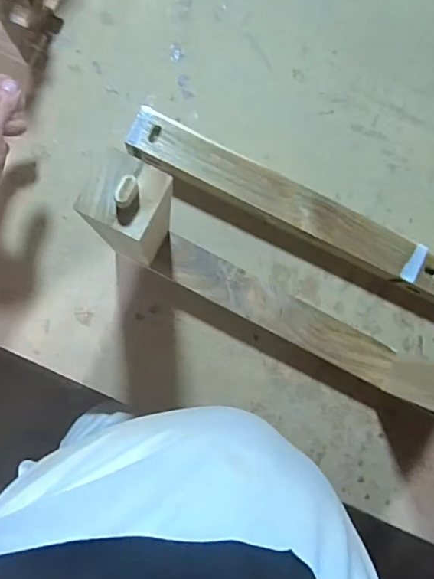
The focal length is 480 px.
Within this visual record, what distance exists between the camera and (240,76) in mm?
568

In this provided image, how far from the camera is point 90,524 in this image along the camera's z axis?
243 millimetres

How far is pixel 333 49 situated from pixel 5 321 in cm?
50.0

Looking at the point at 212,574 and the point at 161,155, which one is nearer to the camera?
the point at 212,574

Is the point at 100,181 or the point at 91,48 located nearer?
the point at 100,181

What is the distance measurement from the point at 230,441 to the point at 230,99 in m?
0.394

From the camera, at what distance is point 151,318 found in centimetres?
54.9

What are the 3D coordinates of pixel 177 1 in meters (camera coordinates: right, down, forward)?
(-0.046, -0.340, 0.562)

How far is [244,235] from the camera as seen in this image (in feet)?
1.894

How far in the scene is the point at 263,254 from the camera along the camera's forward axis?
22.61 inches

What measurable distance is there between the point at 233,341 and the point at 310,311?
9.5 centimetres

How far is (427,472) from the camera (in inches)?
22.95

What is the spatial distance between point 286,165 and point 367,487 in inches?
15.39

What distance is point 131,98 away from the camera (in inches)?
21.74

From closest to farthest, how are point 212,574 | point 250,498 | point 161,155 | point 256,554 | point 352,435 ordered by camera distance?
point 212,574
point 256,554
point 250,498
point 161,155
point 352,435

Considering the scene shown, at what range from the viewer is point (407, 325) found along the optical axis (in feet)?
1.925

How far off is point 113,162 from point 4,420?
1.275 meters

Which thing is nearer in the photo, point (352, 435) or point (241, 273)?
point (241, 273)

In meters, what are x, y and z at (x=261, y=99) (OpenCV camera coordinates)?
(0.053, -0.227, 0.570)

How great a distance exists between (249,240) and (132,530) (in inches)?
15.10

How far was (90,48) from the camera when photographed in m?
0.547

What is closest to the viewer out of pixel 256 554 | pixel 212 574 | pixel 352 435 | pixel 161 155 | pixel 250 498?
pixel 212 574

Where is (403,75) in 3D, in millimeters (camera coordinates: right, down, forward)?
(233, -268, 597)
